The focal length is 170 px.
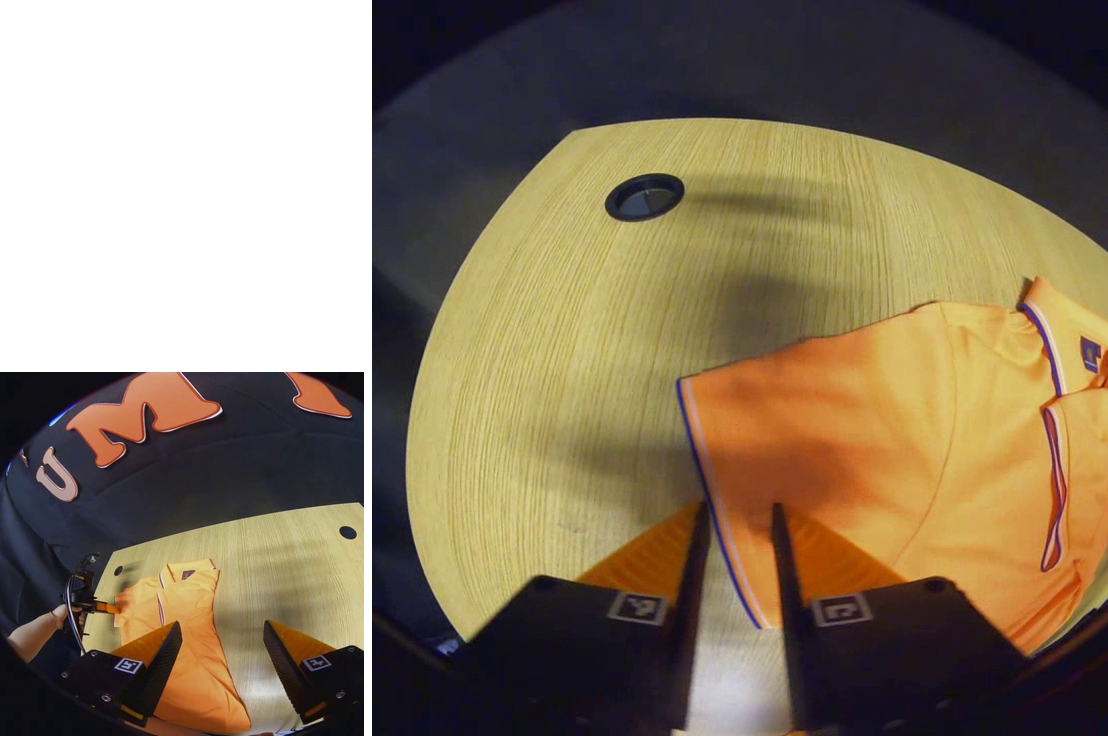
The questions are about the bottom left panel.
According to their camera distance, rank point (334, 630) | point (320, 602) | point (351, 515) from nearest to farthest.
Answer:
point (334, 630), point (320, 602), point (351, 515)

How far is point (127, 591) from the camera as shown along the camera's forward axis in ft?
1.82

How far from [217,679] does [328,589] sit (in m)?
0.31

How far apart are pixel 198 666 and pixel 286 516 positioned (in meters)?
0.53

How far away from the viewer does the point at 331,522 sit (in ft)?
1.03

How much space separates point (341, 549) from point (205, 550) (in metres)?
0.40

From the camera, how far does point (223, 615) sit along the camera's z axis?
32.8 centimetres

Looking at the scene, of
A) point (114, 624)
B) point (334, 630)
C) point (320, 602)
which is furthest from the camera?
point (114, 624)

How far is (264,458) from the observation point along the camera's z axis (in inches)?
11.19

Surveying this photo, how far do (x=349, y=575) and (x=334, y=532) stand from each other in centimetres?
16.1

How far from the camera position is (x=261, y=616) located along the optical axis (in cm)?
27.8

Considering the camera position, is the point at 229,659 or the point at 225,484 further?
the point at 225,484

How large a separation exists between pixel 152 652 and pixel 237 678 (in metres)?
0.26

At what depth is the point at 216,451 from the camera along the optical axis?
0.30m

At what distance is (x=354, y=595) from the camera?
17.5cm

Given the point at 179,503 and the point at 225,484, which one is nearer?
the point at 225,484

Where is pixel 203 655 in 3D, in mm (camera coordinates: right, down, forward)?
(32, 241, 276)

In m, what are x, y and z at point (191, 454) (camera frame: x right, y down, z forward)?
(0.007, -0.268, 0.322)

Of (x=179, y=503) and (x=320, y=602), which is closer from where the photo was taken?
(x=320, y=602)

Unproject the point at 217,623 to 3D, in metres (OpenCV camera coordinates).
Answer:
(0.072, 0.174, 0.321)

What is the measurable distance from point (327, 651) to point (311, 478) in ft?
1.48

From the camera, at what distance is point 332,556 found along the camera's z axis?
26.1cm

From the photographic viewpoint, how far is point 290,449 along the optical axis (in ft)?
0.76
